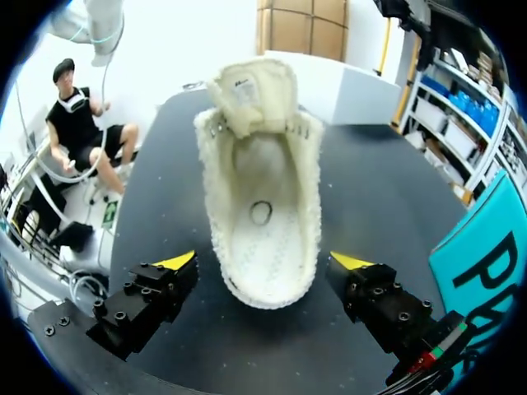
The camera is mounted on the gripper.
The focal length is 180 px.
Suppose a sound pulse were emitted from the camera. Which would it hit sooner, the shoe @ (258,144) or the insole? the insole
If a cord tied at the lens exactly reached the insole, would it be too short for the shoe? yes
